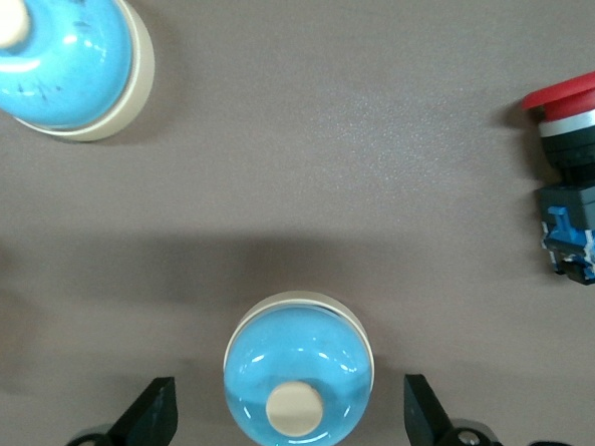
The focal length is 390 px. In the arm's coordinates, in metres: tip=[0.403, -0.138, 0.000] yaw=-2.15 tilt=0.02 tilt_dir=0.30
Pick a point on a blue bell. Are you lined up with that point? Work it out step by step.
Blue bell: pixel (298, 373)
Spot straight below the gripper: (289, 383)
Gap right in the image ≈ 0.006 m
Gap up in the image ≈ 0.017 m
Image right, in the arm's axes = (cos(yaw), sin(yaw)) = (cos(-2.15), sin(-2.15)) = (-0.547, -0.837)
Image up, in the arm's axes = (-sin(yaw), cos(yaw)) = (0.837, -0.547)
Move = gap right · image right + gap up · image up = 0.006 · (-0.547, -0.837) + 0.017 · (0.837, -0.547) = (0.011, -0.014) m
Target = tip + move = (0.403, -0.138) + (0.011, -0.014) = (0.414, -0.152) m
Distance to move = √(0.011² + (-0.014)²) = 0.018 m
Lined up (within 0.02 m)? 0.018 < 0.02, so yes
